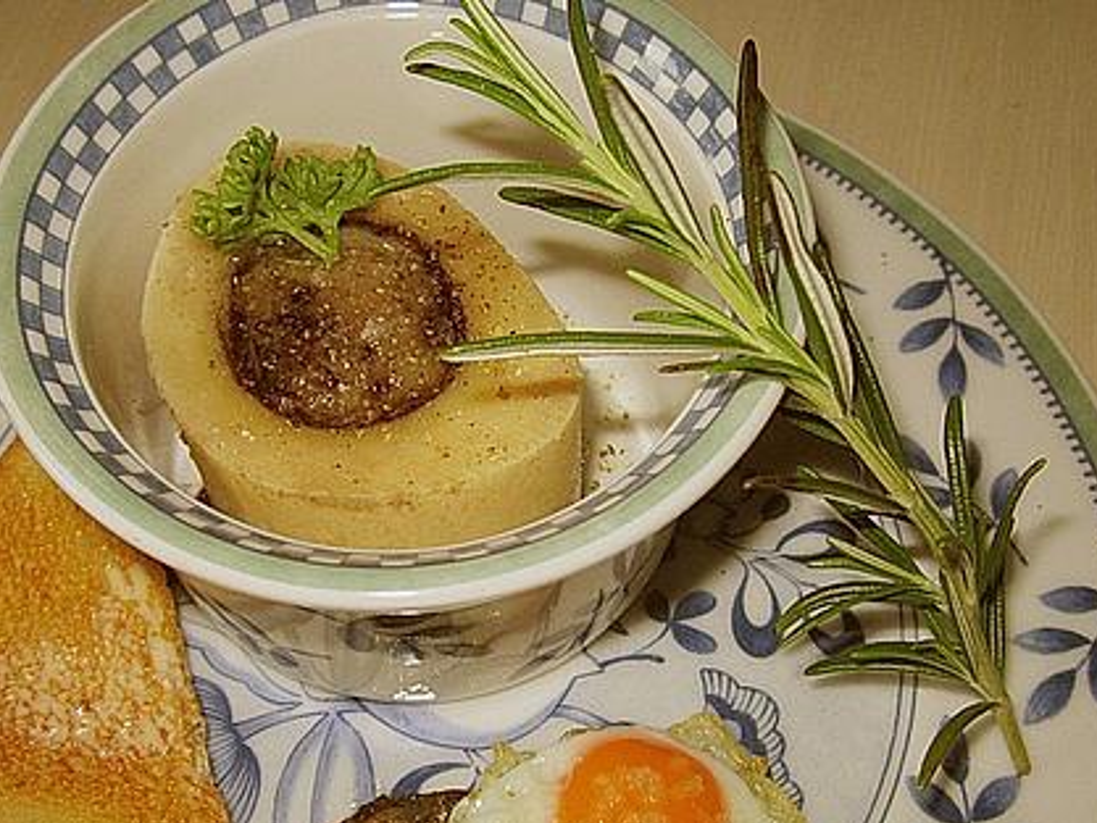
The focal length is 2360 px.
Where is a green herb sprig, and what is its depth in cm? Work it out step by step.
Location: (285, 195)
Opposite edges: (193, 206), (385, 185)
Apparent span = √((385 - 193)² + (206 - 185)²) = 193 px
Actual span ≈ 3.2 cm
Distance from the camera = focal length · actual span / apparent span = 2360 · 3.2 / 193 = 39.1 cm
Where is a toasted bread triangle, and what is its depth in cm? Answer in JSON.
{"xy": [40, 716], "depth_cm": 40.1}
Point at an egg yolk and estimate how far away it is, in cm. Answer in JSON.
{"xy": [640, 819], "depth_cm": 38.3}
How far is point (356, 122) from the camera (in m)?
0.42
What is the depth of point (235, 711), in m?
0.41
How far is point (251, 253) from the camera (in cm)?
39.7
